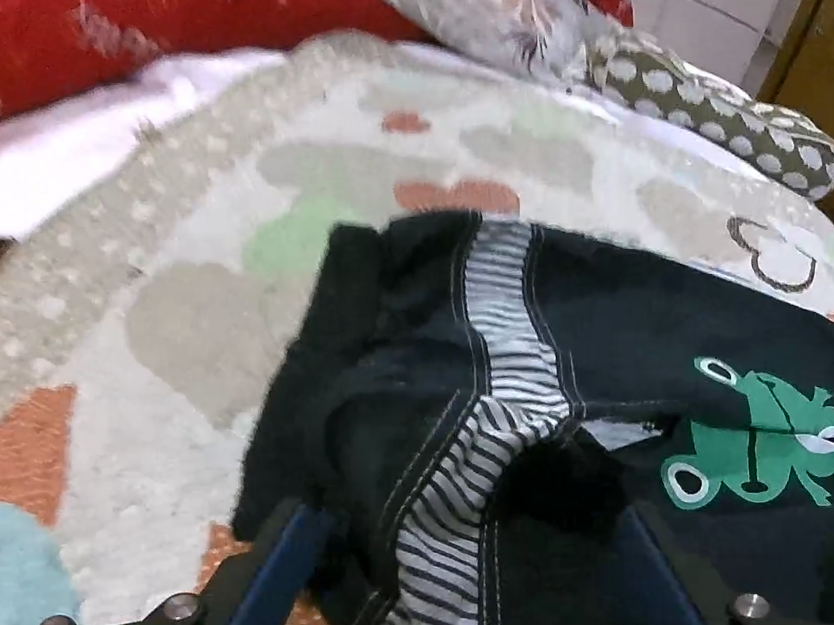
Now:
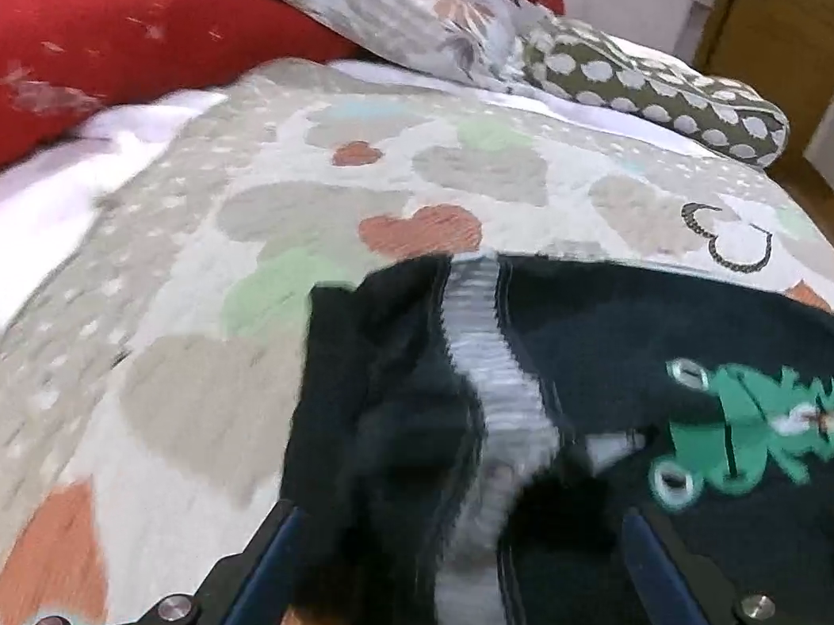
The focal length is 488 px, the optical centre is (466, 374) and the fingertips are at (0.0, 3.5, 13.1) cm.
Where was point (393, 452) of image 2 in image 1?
[385, 398]
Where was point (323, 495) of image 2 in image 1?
[302, 432]
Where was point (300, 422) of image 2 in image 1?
[293, 358]
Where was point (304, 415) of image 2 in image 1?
[299, 351]
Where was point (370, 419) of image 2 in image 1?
[368, 362]
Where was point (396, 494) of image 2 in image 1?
[379, 441]
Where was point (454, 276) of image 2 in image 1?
[483, 236]
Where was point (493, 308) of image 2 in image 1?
[520, 275]
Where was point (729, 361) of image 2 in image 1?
[761, 370]
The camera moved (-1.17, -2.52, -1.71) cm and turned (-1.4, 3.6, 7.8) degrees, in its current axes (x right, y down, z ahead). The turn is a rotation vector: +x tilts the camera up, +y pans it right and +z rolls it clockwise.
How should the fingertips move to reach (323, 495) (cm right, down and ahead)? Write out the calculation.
Same point in image 1: (302, 432)
Lens distortion: too large to triangulate
Depth ≈ 18.8 cm
Right of the camera ≈ -5.8 cm
Down from the camera ≈ 4.9 cm
From the fingertips = (right, down, depth) - fingertips = (-5.8, 4.9, 18.8) - (0.0, 3.5, 13.1) = (-5.8, 1.4, 5.7) cm
Between the fingers? no
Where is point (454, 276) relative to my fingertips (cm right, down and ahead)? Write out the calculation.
Same point in image 1: (483, 236)
Lens distortion: small
Without the rotation = (483, 236) rotated by (1.4, -3.6, -7.8) degrees = (433, 224)
Disparity in y = 224 - 276 = -52 px
Pixels from centre = 224 - 374 = -150 px
Depth = (focal length × move down - pixels from centre × move ahead) / disparity = (488 × (-2.52) - (-150) × (-1.71)) / (-52) = (-1229.76 - 256.5) / (-52) = -1486.26 / (-52) = 28.6 cm
Right of the camera = (x - centre x) × depth / focal length = (454 - 466) × 28.6 / 488 = -0.7 cm
Down from the camera = (y - centre y) × depth / focal length = (276 - 374) × 28.6 / 488 = -5.7 cm
From the fingertips = (right, down, depth) - fingertips = (-0.7, -5.7, 28.6) - (0.0, 3.5, 13.1) = (-0.7, -9.2, 15.5) cm
Between the fingers? no
